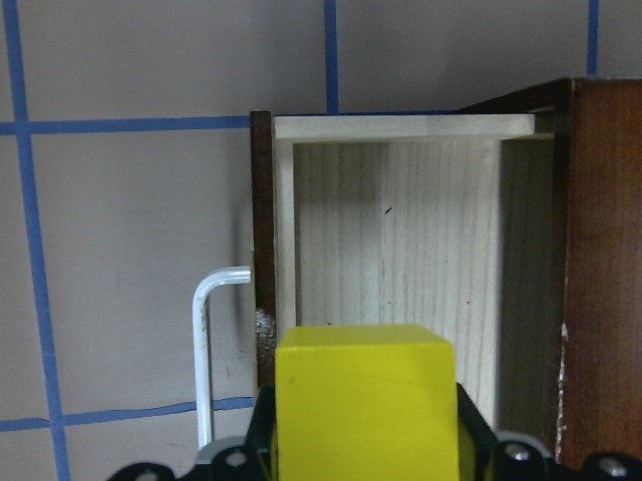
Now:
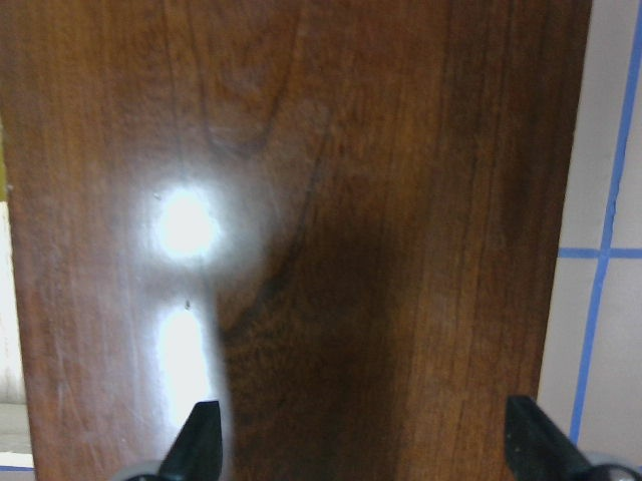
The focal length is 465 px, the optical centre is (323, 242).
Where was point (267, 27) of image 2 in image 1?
out of view
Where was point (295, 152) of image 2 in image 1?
out of view
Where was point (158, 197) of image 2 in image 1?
out of view
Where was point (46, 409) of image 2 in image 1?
out of view
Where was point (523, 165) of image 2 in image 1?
out of view
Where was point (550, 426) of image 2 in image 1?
on the gripper
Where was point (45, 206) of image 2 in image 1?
[592, 438]
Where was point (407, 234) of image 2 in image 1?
out of view
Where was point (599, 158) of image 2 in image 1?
out of view
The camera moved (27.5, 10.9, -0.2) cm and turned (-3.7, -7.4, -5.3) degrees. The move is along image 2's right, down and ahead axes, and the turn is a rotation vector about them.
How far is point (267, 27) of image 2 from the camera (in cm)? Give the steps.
Same point in image 1: out of view, so can't triangulate
Depth ≈ 20.0 cm
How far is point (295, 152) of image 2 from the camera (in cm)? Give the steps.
Same point in image 1: out of view, so can't triangulate
Depth ≈ 21.0 cm
